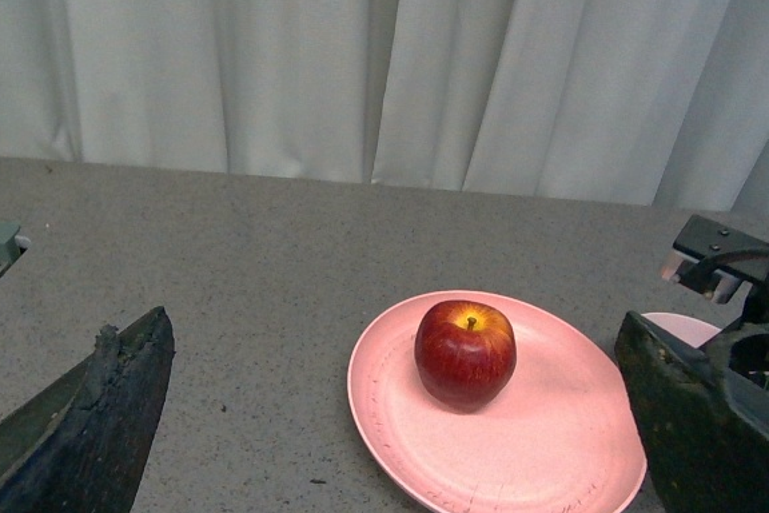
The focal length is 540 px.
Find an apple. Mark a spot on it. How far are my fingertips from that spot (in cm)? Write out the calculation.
Where the fingertips would meet: pixel (395, 327), depth ≈ 10.2 cm
Apple: pixel (465, 349), depth ≈ 39.1 cm
Ahead = object depth - fingertip depth = 39.1 - 10.2 = 28.9 cm
Right of the fingertips ≈ 8.1 cm
Down from the fingertips ≈ 6.9 cm
Total distance = sqrt(ahead^2 + right^2 + down^2) = sqrt(28.9^2 + 8.1^2 + 6.9^2) = 30.8 cm
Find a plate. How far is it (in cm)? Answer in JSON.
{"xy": [542, 465], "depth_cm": 38.6}
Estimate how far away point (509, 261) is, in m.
0.612
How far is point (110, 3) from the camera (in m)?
0.638
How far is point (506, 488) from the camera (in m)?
0.370
